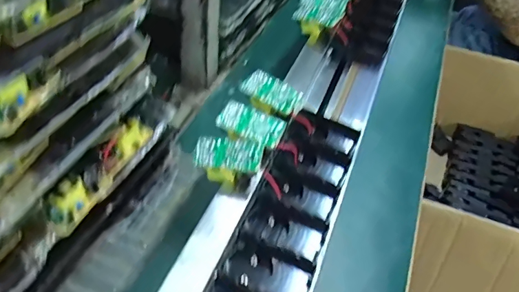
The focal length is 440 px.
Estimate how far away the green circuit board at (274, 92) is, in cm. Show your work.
Opposite edges: (245, 78), (301, 107)
Actual size: about 6.8 cm
Size in the image = sqrt((301 - 245)^2 + (107 - 78)^2) = 63 px
Distance from the camera = focal length * actual size / size in the image = 440 * 6.8 / 63 = 47.5 cm
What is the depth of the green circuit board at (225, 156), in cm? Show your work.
Opposite edges: (194, 150), (262, 158)
Actual size: about 6.4 cm
Size in the image = sqrt((262 - 194)^2 + (158 - 150)^2) = 68 px
Distance from the camera = focal length * actual size / size in the image = 440 * 6.4 / 68 = 41.4 cm
